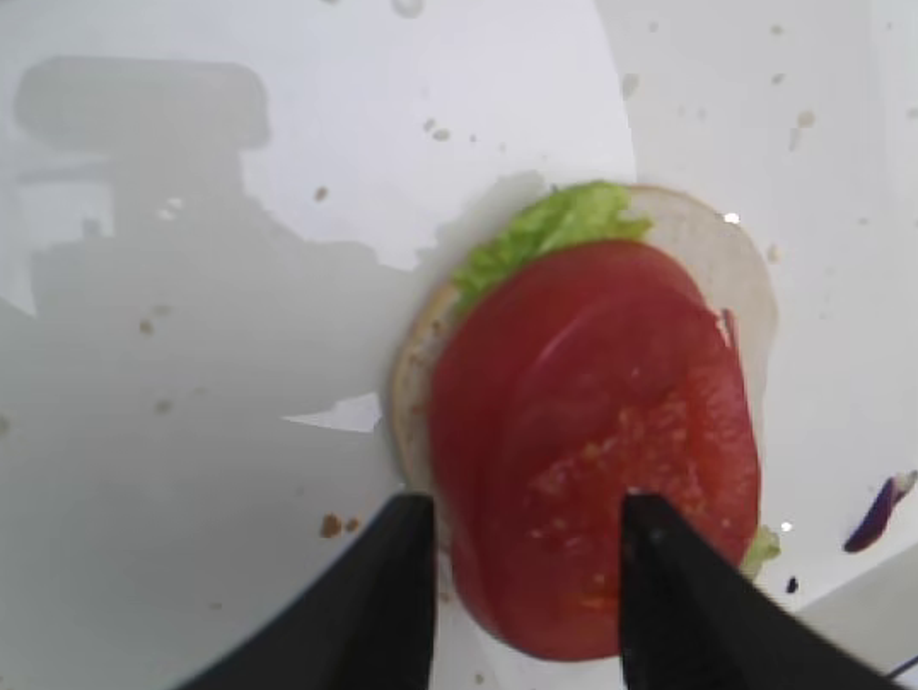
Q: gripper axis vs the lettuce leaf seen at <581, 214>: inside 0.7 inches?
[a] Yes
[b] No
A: b
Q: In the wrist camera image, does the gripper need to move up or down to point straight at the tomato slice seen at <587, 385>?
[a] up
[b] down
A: a
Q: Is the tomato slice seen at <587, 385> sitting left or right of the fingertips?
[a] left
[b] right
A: b
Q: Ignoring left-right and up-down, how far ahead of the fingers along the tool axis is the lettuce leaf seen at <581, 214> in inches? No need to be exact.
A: 2 inches
